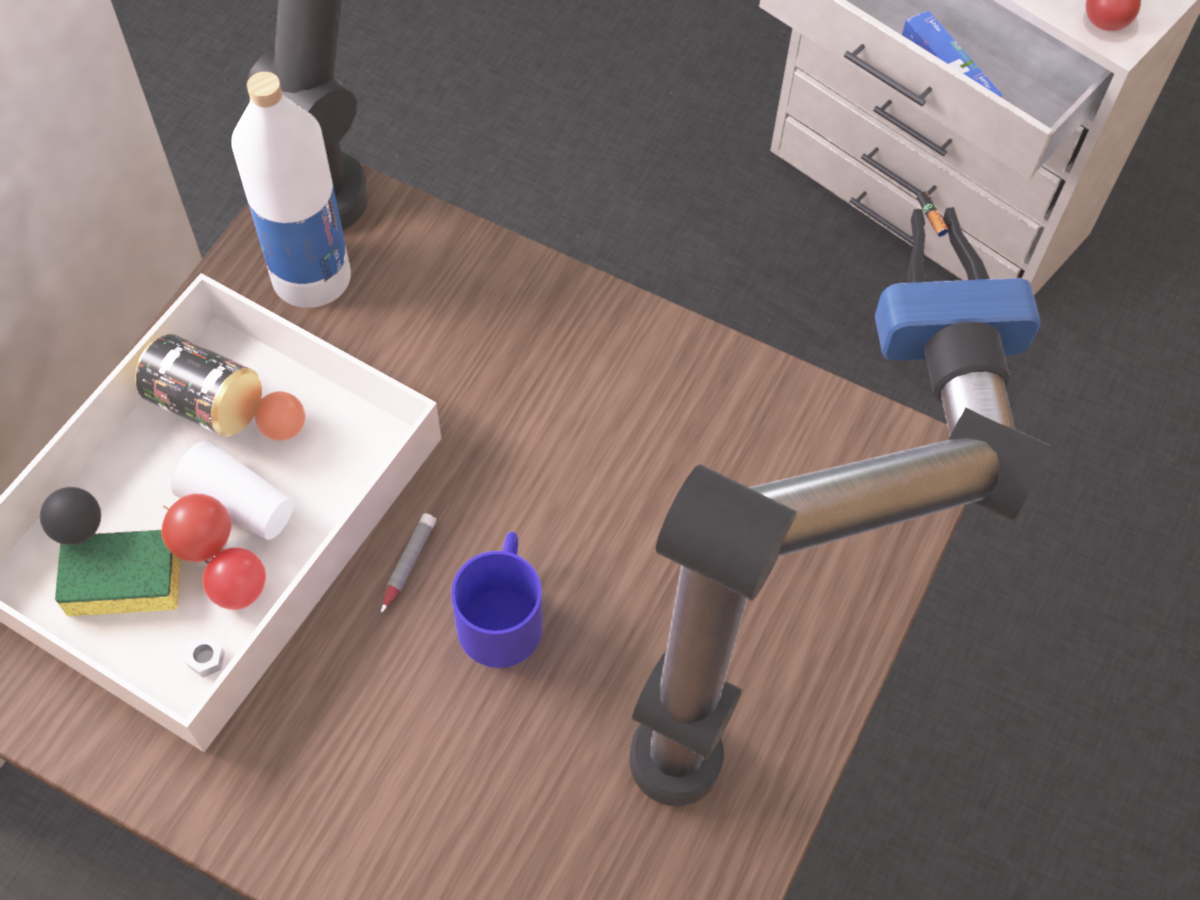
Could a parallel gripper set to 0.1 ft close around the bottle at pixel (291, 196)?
No.
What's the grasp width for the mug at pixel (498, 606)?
0.3 ft.
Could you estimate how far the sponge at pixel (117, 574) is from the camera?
4.9 ft.
